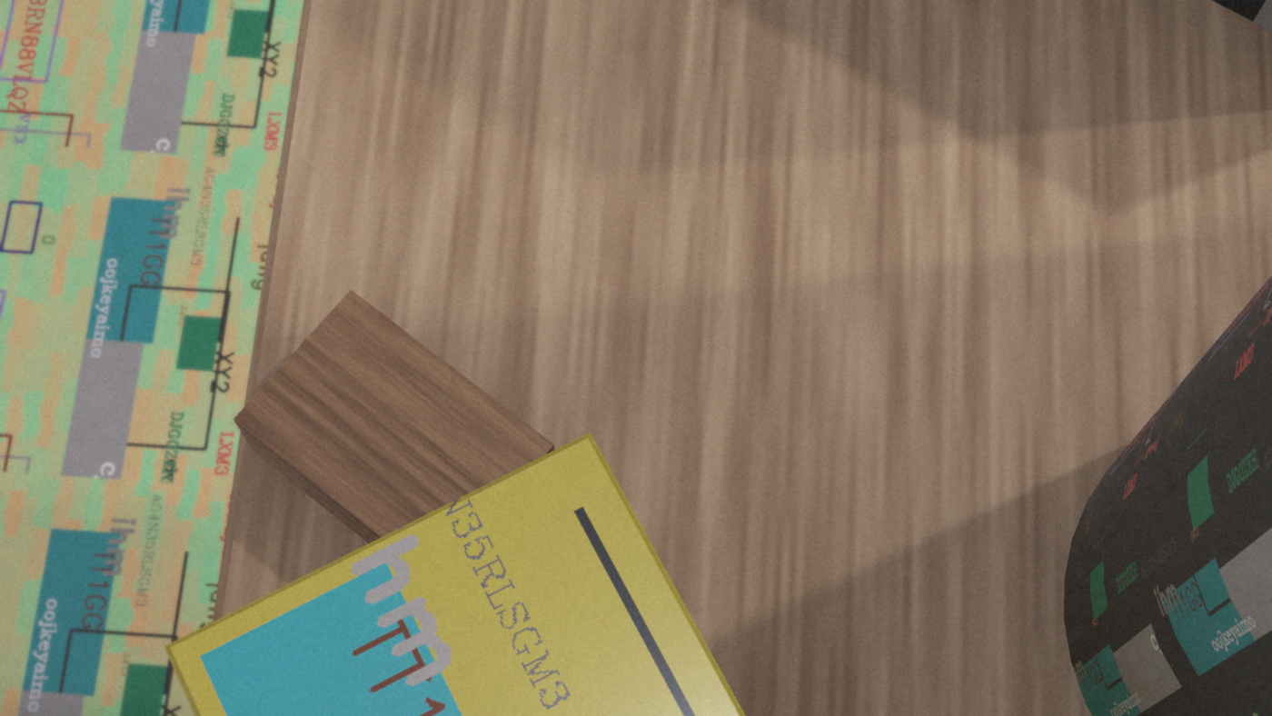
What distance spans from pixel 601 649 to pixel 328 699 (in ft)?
0.115

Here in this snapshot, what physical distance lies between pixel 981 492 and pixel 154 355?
2.922ft

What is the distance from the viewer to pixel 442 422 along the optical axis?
30.5 centimetres

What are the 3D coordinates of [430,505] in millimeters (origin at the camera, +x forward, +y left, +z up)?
(300, 33, -24)

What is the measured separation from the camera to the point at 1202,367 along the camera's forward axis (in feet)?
0.818

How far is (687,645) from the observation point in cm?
23.8

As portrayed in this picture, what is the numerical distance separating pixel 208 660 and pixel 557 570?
0.046m

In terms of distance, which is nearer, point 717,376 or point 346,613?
point 346,613

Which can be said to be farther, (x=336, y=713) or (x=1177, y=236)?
(x=1177, y=236)

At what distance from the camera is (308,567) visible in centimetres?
31.4

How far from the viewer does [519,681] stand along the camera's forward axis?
23.6cm

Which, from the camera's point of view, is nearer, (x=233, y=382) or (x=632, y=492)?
(x=632, y=492)

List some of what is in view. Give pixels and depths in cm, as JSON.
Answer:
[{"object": "block", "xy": [381, 423], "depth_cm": 30.5}]

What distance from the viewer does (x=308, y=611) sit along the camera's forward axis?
0.239 metres

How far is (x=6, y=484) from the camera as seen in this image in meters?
1.109

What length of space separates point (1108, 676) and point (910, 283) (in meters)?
0.081

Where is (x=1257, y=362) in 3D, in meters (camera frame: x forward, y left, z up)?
(0.216, -0.072, -0.001)

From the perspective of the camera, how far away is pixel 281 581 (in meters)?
0.314
